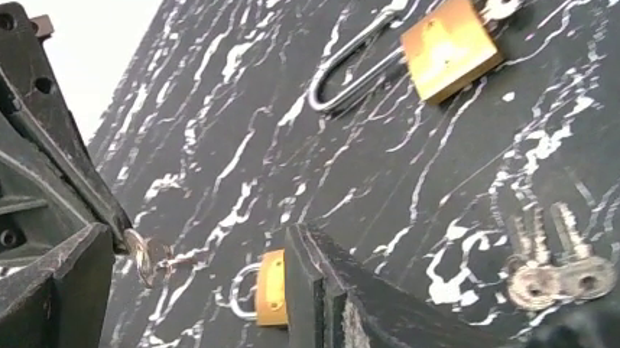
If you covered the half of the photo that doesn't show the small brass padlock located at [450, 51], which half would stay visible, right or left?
right
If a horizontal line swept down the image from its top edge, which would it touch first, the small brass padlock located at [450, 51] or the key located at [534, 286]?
the small brass padlock
